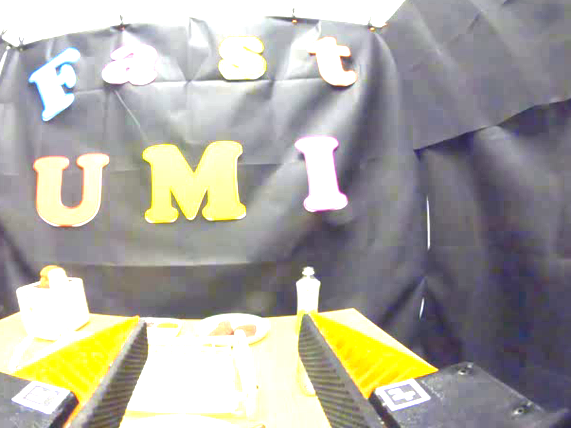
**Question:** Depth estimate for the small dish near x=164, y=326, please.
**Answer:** Approx. 772 mm.

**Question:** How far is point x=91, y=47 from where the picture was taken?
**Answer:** Approx. 918 mm.

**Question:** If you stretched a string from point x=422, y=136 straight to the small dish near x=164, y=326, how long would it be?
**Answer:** Approx. 1185 mm.

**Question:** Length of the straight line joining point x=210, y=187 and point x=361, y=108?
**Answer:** Approx. 684 mm.

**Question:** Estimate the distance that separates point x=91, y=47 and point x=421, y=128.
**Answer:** Approx. 1437 mm.

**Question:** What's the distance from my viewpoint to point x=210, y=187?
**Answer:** Approx. 1027 mm.

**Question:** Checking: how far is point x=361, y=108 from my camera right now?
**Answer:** Approx. 1121 mm.

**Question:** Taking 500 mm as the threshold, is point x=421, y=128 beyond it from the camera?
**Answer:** Yes.

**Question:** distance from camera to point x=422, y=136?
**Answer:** Approx. 1092 mm.

